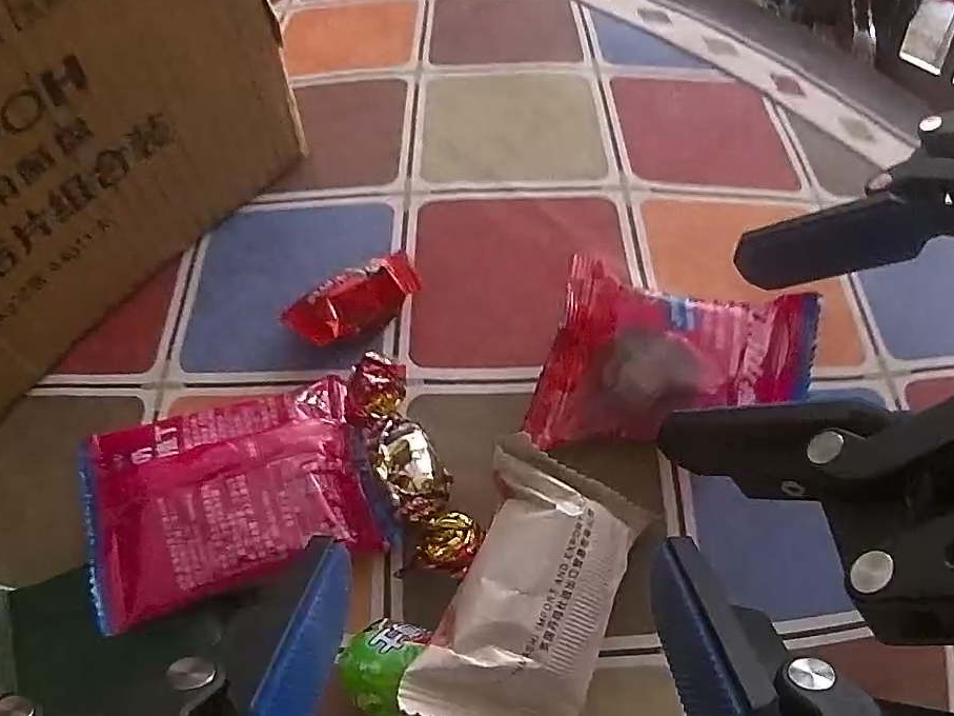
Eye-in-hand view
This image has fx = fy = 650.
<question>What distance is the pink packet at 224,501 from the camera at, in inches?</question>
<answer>Roughly 5.7 inches from the viewpoint.</answer>
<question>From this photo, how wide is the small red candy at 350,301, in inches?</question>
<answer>I'd put it at 0.8 inches.</answer>
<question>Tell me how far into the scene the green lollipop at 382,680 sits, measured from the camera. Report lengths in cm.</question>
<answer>The camera is 12.4 centimeters from the green lollipop at 382,680.</answer>
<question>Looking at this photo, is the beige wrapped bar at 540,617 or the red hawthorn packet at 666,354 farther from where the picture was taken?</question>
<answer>It's the red hawthorn packet.</answer>
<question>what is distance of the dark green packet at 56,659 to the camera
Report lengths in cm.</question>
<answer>Close to 13.4 centimeters.</answer>
